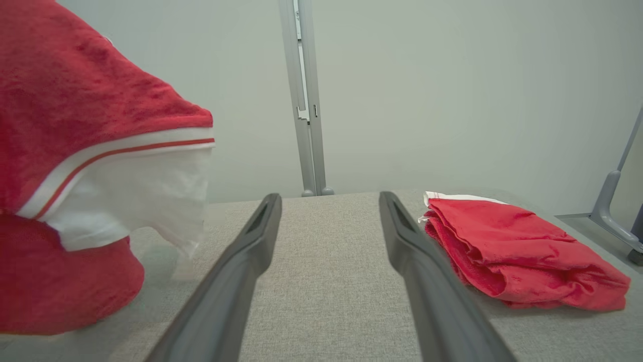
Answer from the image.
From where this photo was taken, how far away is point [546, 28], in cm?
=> 61.2 cm
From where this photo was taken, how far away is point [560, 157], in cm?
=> 74.7 cm
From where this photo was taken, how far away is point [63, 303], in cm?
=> 19.7 cm
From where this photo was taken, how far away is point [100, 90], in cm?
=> 17.1 cm
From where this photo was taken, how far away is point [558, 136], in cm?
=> 72.1 cm
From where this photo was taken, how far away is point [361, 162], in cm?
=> 77.0 cm
